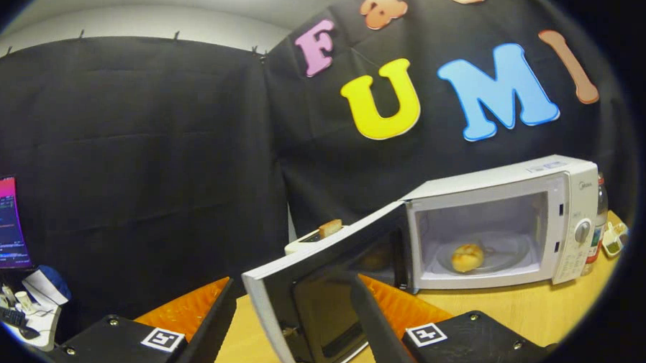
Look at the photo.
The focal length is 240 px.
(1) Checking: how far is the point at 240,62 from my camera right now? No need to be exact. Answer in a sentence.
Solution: Relative to the camera, the point at 240,62 sits at a depth of 1094 millimeters.
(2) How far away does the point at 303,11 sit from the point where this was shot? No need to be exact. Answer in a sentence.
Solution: The camera sees the point at 303,11 at a depth of 2005 millimeters.
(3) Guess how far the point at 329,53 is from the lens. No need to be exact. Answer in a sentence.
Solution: Looking through the camera, the point at 329,53 is about 926 millimeters away.
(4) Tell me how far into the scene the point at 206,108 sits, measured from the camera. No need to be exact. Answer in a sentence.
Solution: The estimated depth of the point at 206,108 from the camera is 907 millimeters.
